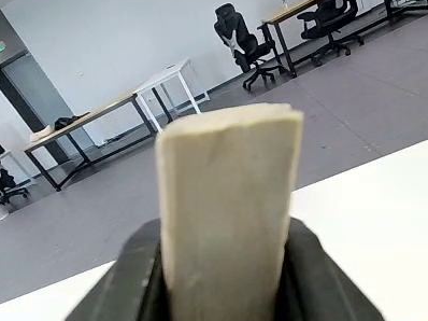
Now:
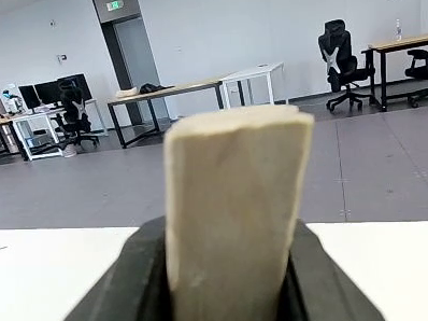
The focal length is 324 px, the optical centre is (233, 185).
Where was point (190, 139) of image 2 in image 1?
moved
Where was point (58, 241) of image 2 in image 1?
[25, 307]
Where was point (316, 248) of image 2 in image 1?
on the gripper
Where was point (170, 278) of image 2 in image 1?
on the gripper
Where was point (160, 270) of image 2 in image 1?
on the gripper
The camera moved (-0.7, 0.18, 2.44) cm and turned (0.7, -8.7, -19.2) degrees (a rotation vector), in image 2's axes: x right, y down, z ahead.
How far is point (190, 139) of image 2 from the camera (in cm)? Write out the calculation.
Same point in image 1: it moved, so can't triangulate
Depth ≈ 5.6 cm
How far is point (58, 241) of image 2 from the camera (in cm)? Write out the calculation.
Same point in image 1: (25, 307)
Lens distortion: small
Without the rotation = (25, 307) rotated by (-0.7, 8.7, 19.2) degrees = (62, 239)
Parallax in x = 62 − 58 = 4 px, too small to triangulate
Depth ≈ 48.8 cm
